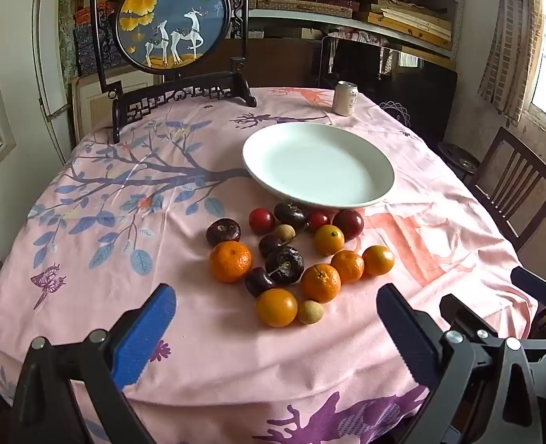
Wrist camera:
**Question:** Work out how far the surface at (448,228) is from the surface at (394,210). In centimetres, please. Leave out the unit.
**Answer:** 10.1

**Question:** How much further from the lens than the surface at (412,363) is the surface at (394,210)? In centimetres, please. Leave out the unit.
**Answer:** 28.3

**Question:** am i right that the surface at (103,278) is further from camera than the surface at (448,228)
Yes or no?
**Answer:** no

**Question:** what's the gap in depth from the surface at (249,292) to the surface at (281,46)
In centimetres, please. Leave out the unit.
**Answer:** 81.9

**Question:** Looking at this photo, what's the depth of the surface at (288,114)? In centimetres, please. Leave out the unit.
**Answer:** 58.8

**Question:** What is the distance between the surface at (281,46) and the surface at (249,292), measured point to point? In centimetres, please. Leave out the unit.
**Answer:** 129.1

**Question:** How far is it from the surface at (103,278) over to the surface at (412,363)? In centimetres, please. Leave out the unit.
**Answer:** 30.9

